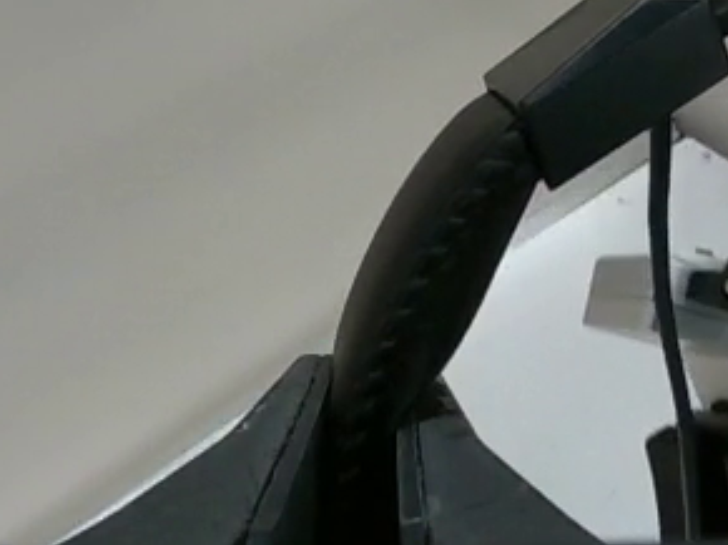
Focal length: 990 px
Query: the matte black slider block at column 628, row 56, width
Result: Around 2.6 cm across.
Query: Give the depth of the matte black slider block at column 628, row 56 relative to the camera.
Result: That's 11.6 cm.
